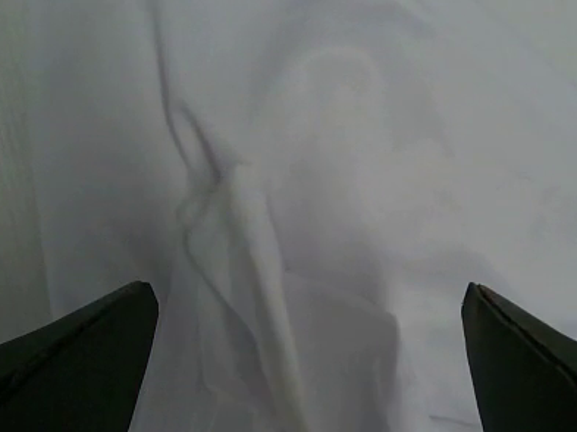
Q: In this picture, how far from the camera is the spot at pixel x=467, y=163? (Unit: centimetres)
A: 22.4 cm
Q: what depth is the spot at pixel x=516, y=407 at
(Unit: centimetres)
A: 10.5 cm
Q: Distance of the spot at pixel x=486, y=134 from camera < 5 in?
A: nope
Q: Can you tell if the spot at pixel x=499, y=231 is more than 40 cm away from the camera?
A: nope
